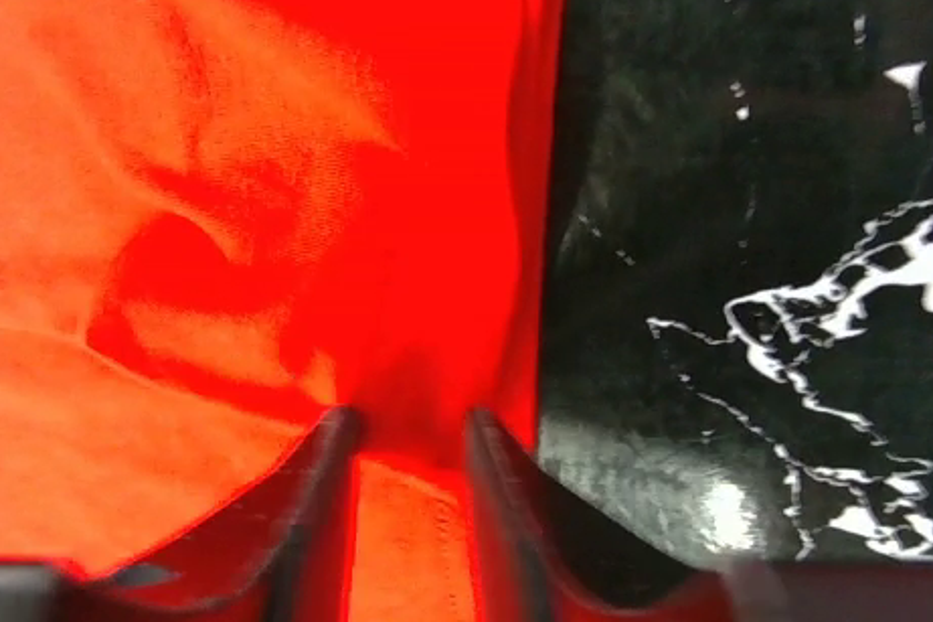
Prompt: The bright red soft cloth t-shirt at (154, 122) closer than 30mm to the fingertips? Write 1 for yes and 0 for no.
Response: 0

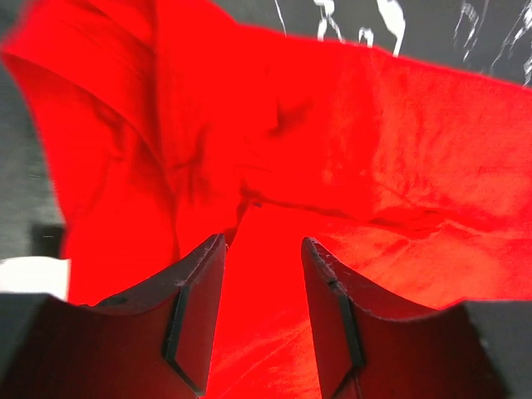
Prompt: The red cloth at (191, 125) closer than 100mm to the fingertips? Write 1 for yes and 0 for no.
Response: 1

